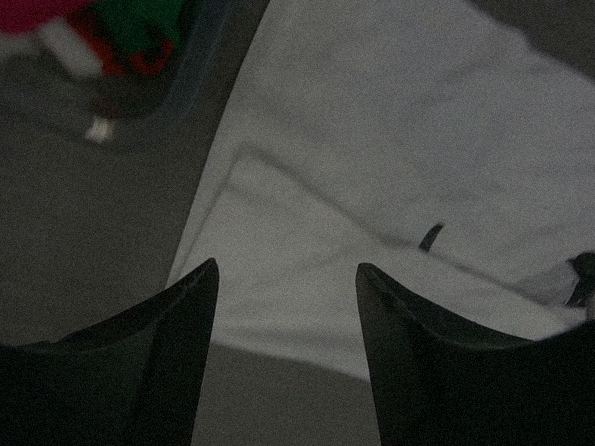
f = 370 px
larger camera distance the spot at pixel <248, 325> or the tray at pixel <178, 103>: the spot at pixel <248, 325>
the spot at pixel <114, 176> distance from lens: 10.6 inches
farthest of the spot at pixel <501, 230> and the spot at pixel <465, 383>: the spot at pixel <501, 230>
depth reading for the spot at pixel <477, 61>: 11.2 inches
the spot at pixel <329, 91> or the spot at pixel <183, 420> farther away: the spot at pixel <329, 91>
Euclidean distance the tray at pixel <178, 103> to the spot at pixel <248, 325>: 8.1 inches
